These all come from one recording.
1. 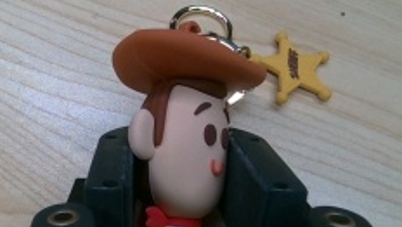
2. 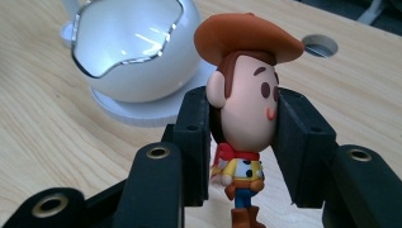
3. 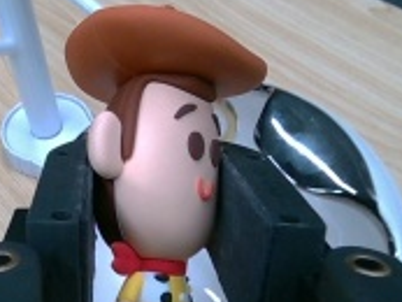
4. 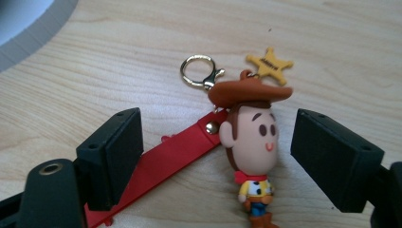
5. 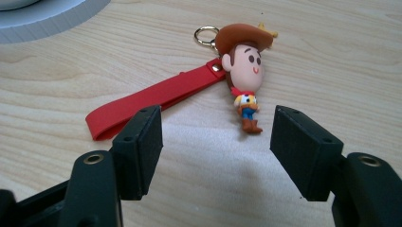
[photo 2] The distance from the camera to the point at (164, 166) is 6 cm.
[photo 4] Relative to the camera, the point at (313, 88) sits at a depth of 13 cm.
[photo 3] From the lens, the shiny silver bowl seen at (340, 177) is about 16 cm away.
